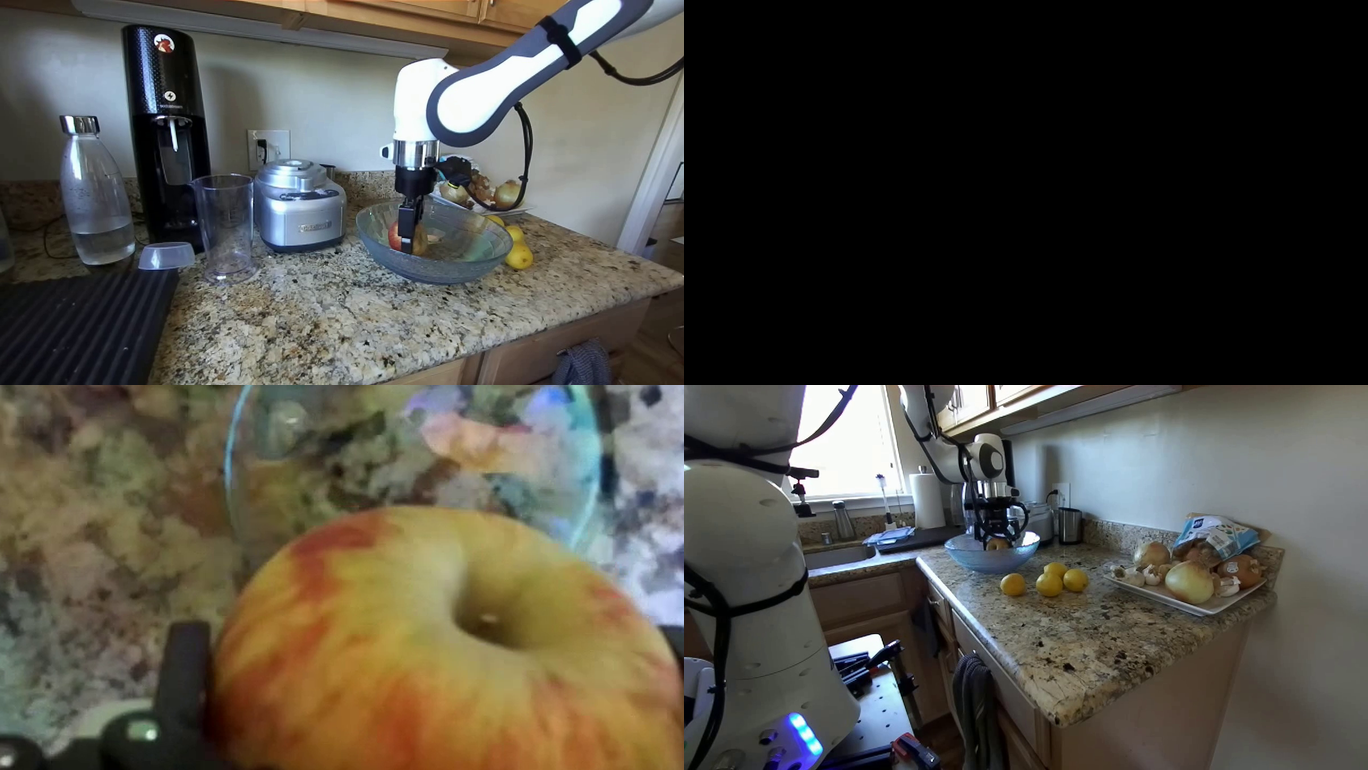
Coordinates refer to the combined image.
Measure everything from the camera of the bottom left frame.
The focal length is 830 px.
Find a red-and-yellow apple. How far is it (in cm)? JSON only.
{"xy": [439, 715], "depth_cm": 11.2}
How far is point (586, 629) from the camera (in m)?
0.131
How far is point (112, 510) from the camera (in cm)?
20.1
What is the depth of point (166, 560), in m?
0.205
